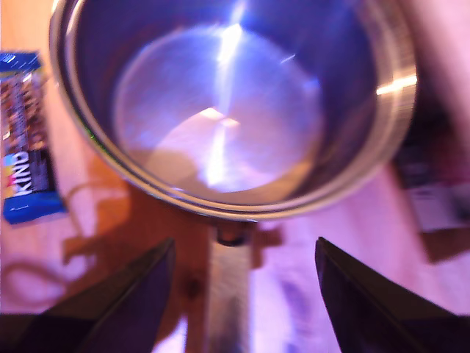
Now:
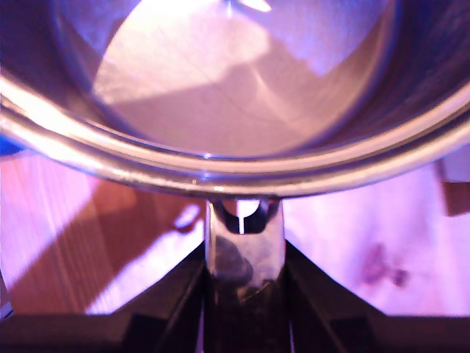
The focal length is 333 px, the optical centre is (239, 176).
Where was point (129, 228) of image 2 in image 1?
hidden
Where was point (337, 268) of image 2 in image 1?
hidden
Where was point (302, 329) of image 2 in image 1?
on the gripper
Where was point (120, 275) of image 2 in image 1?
hidden
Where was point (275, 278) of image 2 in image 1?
moved
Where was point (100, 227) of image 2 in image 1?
hidden
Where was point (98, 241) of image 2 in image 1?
hidden
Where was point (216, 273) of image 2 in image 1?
moved
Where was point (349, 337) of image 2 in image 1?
on the gripper
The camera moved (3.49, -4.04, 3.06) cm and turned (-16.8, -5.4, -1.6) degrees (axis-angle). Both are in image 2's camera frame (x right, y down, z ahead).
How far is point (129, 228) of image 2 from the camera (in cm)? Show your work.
In image 1: hidden, so can't triangulate
Depth ≈ 27.9 cm
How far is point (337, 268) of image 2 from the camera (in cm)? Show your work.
In image 1: hidden, so can't triangulate
Depth ≈ 30.3 cm
